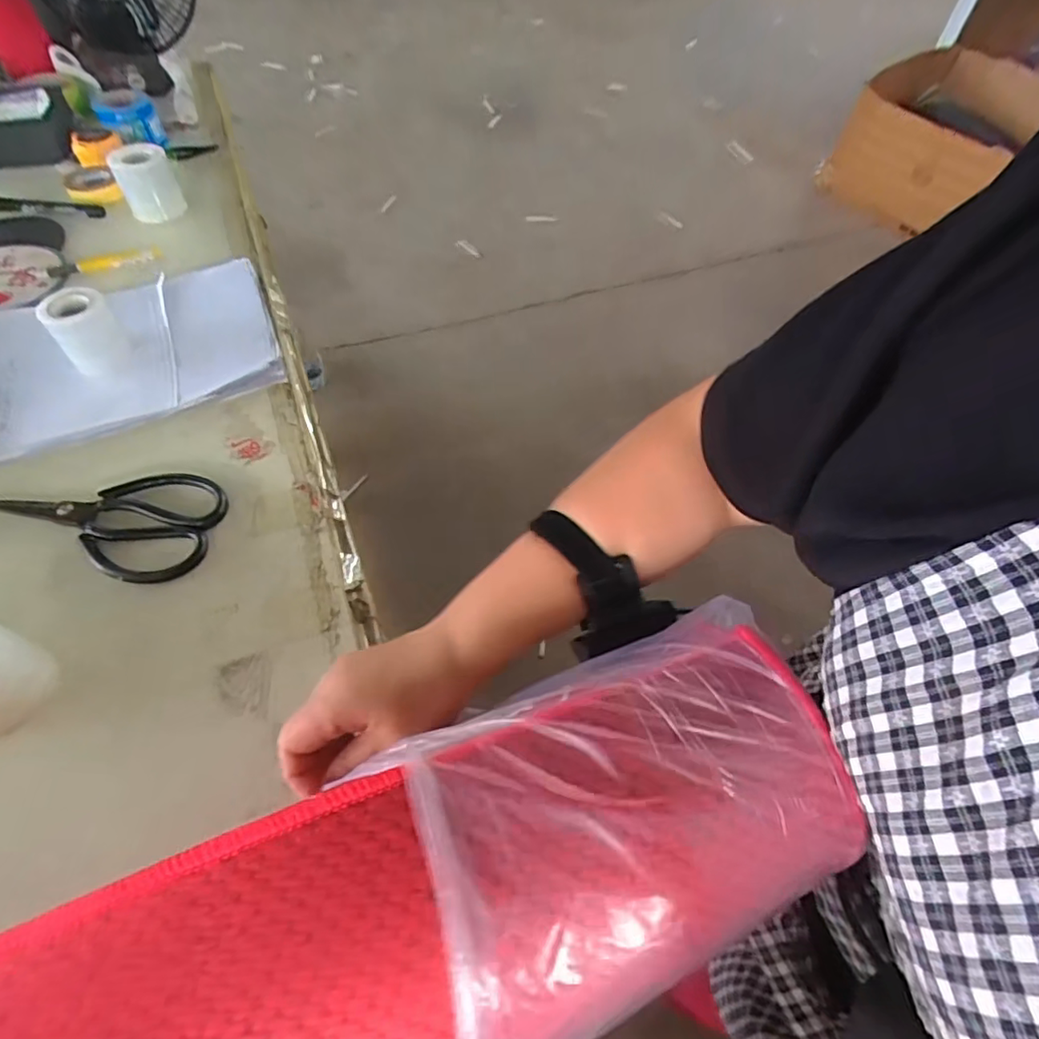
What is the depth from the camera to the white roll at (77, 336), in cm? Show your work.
Opposite edges: (59, 290), (119, 371)
Actual size parallel to the image plane ≈ 10.0 cm
Size in pixels = sqrt((119 - 59)^2 + (371 - 290)^2) = 101 px
Focal length ≈ 570 px
Distance from the camera = focal length * actual size / size in pixels = 570 * 10.0 / 101 = 56.4 cm
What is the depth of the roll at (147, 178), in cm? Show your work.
Opposite edges: (129, 144), (168, 222)
Actual size parallel to the image plane ≈ 11.3 cm
Size in pixels = sqrt((168 - 129)^2 + (222 - 144)^2) = 87 px
Distance from the camera = focal length * actual size / size in pixels = 570 * 11.3 / 87 = 74.0 cm
